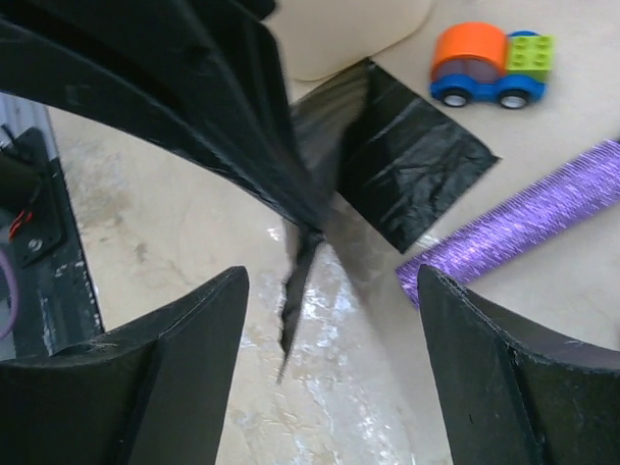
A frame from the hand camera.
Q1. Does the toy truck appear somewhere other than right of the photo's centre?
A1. No

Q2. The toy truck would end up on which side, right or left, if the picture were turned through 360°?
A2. Right

